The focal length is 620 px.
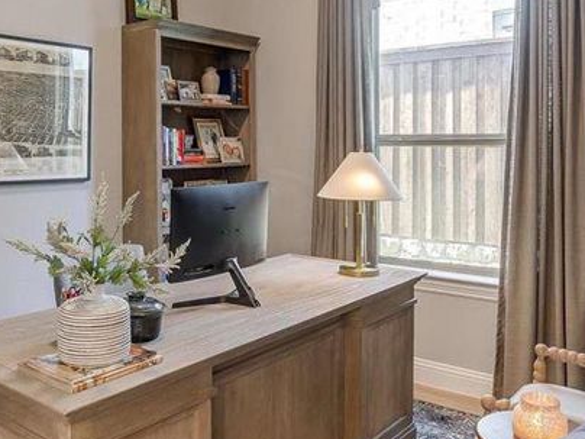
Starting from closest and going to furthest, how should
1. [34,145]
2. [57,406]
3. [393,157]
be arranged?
1. [57,406]
2. [34,145]
3. [393,157]

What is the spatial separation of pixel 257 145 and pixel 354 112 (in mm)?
861

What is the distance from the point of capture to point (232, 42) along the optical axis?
158 inches

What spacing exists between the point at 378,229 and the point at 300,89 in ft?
3.44

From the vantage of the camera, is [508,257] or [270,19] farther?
[270,19]

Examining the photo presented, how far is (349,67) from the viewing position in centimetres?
373

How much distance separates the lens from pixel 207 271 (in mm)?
2357

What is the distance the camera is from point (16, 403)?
1608mm

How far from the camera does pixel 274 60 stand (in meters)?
4.18

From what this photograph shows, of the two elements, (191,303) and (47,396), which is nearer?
(47,396)

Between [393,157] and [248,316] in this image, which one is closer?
[248,316]

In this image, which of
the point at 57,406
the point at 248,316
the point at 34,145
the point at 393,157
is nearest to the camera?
the point at 57,406

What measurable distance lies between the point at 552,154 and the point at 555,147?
1.8 inches

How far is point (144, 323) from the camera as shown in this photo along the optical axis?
74.8 inches

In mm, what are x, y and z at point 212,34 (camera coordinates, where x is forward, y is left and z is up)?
(3845, 517, 1188)

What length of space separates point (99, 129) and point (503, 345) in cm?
252

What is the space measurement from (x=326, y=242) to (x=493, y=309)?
1.02 m

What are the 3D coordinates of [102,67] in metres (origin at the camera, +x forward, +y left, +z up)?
(3.56, 1.13, 0.91)

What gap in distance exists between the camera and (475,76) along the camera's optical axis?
3.50 metres

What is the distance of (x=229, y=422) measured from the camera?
209 cm

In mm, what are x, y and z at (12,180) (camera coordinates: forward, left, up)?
(3147, 1460, 208)

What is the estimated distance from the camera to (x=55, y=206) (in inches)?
134

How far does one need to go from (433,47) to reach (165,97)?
1.64m
